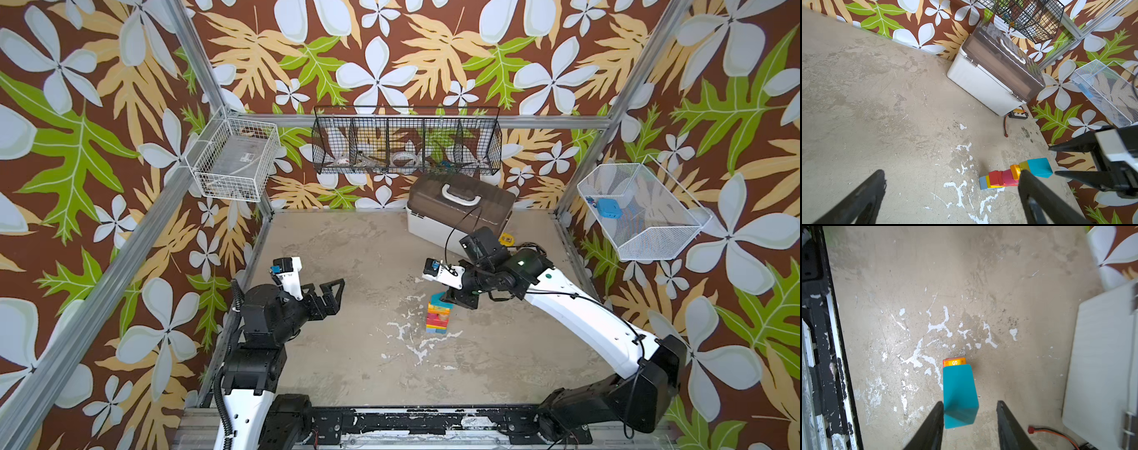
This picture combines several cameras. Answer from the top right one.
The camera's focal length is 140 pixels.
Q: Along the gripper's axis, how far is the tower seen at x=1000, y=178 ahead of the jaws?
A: 15.9 cm
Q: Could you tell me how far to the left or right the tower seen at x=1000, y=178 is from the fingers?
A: right by 12.3 cm
